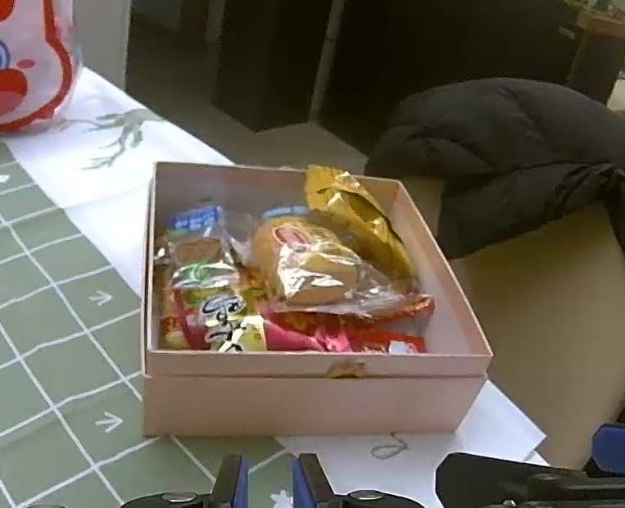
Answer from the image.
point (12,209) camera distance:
0.47 m
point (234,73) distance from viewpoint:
2.48 m
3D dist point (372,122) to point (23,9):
1.99 m
